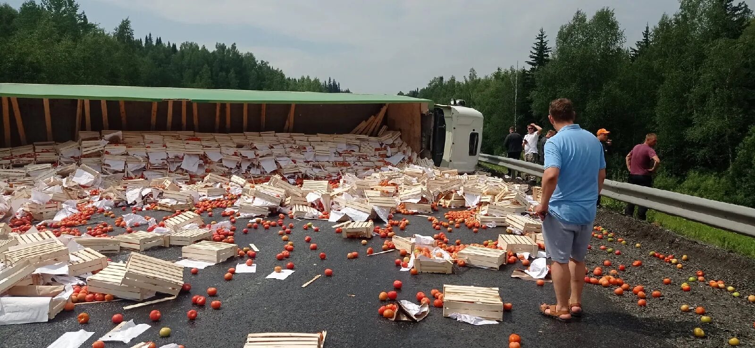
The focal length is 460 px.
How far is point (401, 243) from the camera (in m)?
6.875
